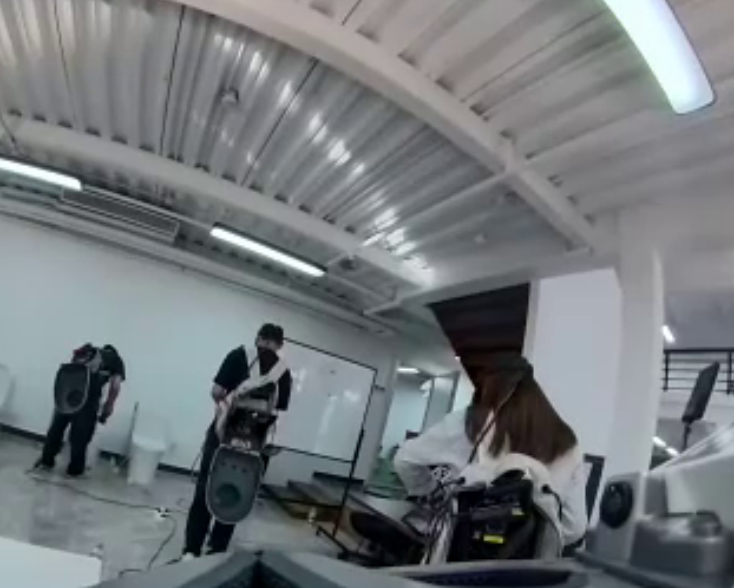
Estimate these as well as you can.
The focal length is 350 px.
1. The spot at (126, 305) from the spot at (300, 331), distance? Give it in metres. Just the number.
2.19
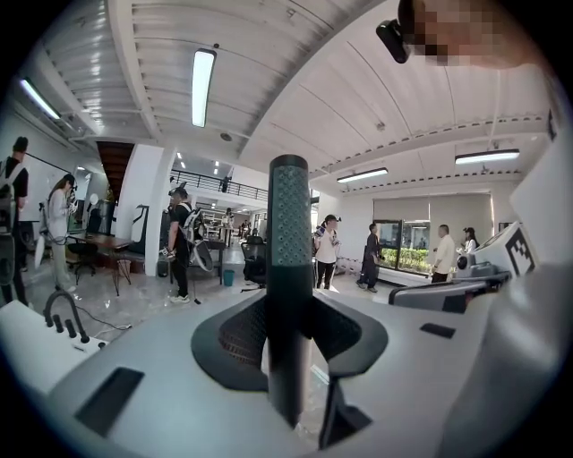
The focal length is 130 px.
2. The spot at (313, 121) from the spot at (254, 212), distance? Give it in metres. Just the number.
4.12
